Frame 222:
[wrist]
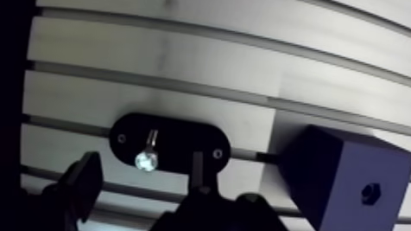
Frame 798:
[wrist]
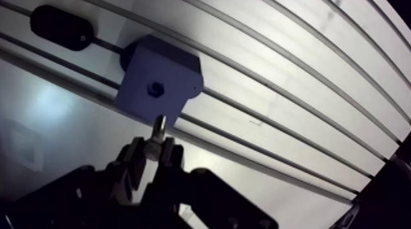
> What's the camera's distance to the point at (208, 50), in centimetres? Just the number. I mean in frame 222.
27.6
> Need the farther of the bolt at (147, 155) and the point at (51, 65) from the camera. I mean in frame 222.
point at (51, 65)
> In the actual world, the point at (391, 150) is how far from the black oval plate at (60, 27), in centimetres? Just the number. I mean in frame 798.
63.9
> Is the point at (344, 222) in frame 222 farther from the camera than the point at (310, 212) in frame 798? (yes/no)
no
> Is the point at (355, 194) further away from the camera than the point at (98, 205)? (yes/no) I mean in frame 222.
no
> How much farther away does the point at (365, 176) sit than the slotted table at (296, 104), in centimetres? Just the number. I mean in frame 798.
8.9
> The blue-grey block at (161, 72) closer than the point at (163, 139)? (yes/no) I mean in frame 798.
no
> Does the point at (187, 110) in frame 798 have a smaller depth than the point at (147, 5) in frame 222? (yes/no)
no
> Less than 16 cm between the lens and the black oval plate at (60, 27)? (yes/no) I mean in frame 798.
no
